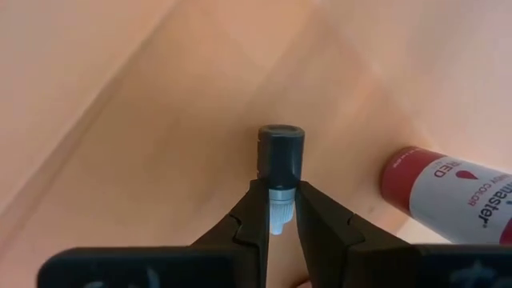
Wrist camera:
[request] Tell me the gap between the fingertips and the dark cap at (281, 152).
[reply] 2.2 cm in a straight line.
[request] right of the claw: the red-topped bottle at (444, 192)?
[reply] yes
